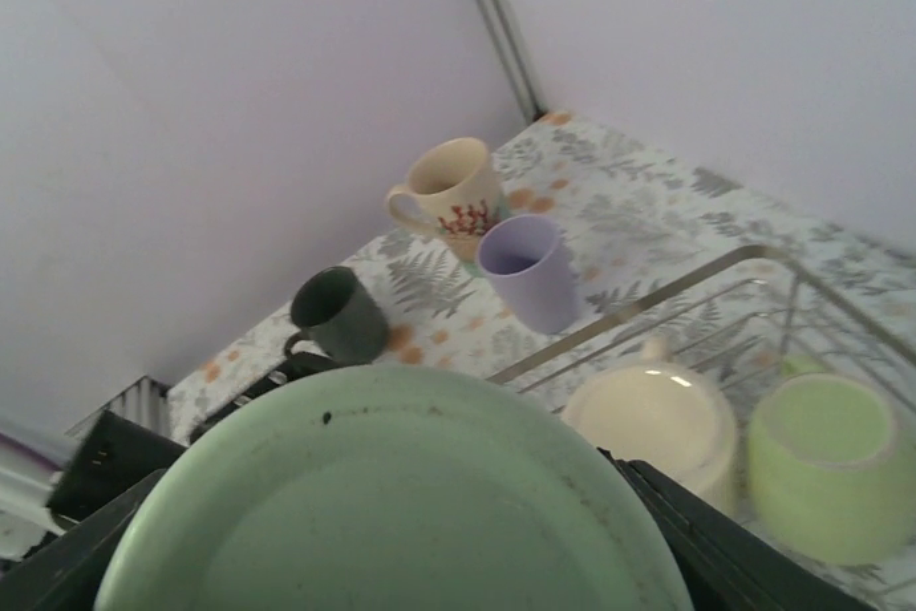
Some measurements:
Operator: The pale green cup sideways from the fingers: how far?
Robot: right: 0.209 m
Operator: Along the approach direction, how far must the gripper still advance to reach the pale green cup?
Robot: about 0.144 m
